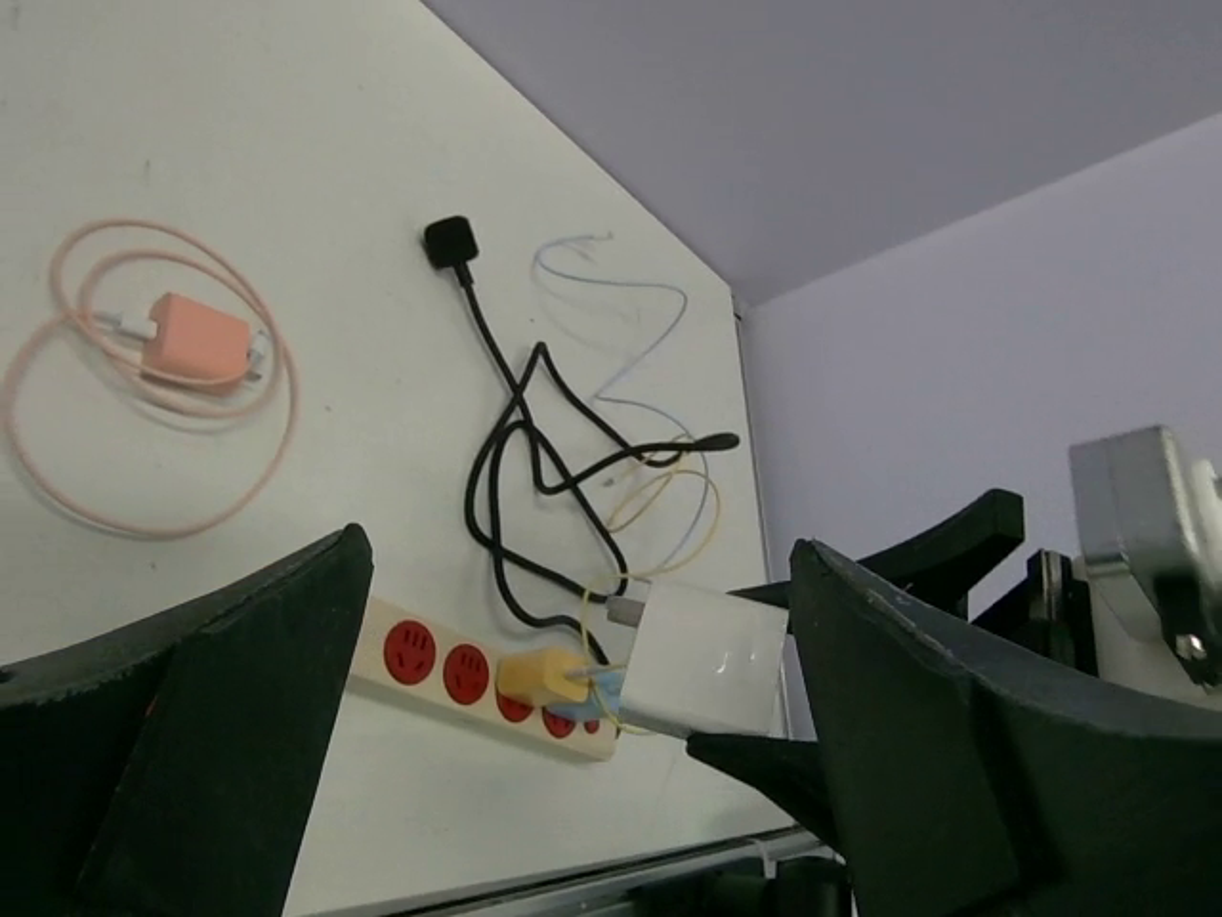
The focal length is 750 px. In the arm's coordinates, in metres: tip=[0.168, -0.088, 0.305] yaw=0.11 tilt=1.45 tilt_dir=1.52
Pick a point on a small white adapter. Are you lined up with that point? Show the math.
Small white adapter: at (701, 673)
Going straight down, the gripper lands at: (18, 699)
Offset right in the picture ≈ 0.140 m
Offset up in the picture ≈ 0.008 m
Picture right, in the arm's axes = (cos(yaw), sin(yaw)) = (cos(0.11), sin(0.11)) = (0.994, 0.110)
Picture up, in the arm's axes = (-sin(yaw), cos(yaw)) = (-0.110, 0.994)
Move = offset right * picture right + offset up * picture up = 0.140 * (0.994, 0.110) + 0.008 * (-0.110, 0.994) = (0.138, 0.023) m
Goal = tip + move = (0.168, -0.088) + (0.138, 0.023) = (0.306, -0.065) m
Length of the move = sqrt(0.138^2 + 0.023^2) = 0.140 m
Lined up (within 0.02 m)? 0.140 >= 0.02, so no
